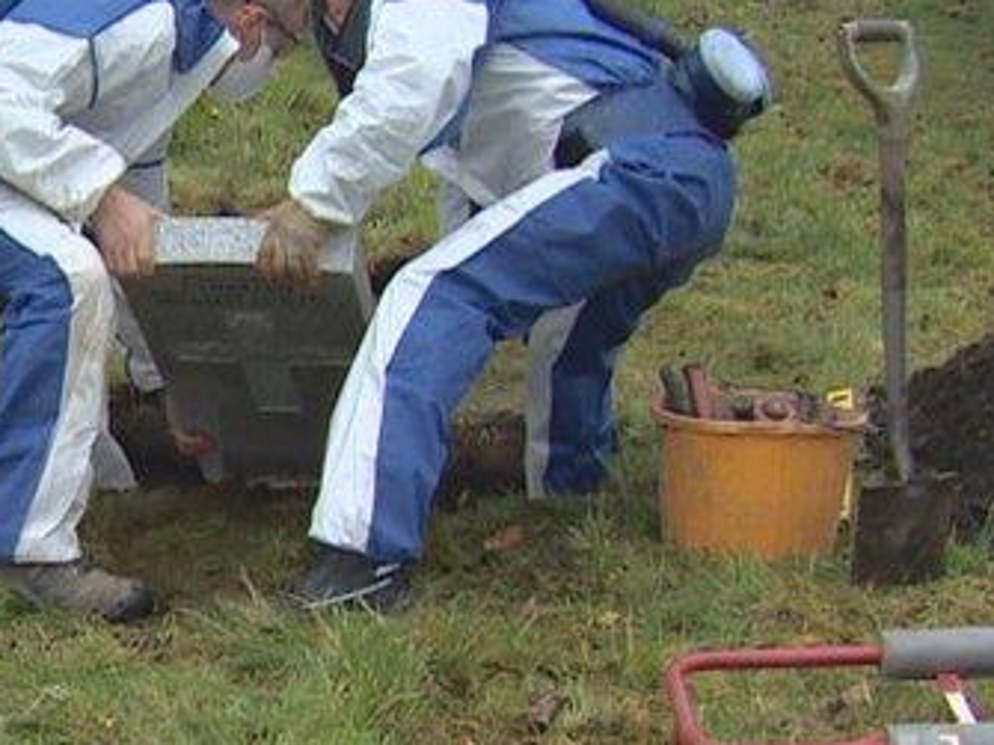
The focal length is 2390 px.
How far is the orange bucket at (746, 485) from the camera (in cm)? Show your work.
Endpoints: (658, 480), (853, 480)
True span ≈ 37.9 cm
Apparent span = 853 - 658 = 195 px
Depth = focal length × true span / apparent span = 2390 × 37.9 / 195 = 464.5 cm
